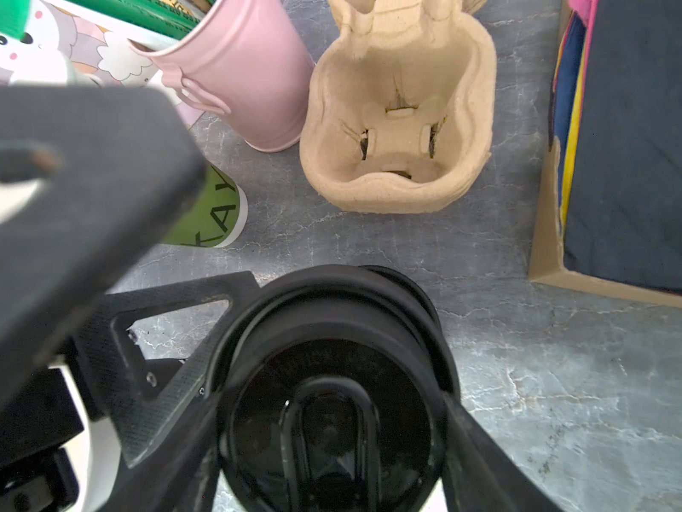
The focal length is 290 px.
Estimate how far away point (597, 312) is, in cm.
15.9
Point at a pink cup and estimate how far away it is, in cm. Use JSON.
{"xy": [243, 62], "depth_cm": 17.8}
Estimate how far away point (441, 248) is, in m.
0.196
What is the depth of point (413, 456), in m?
0.085
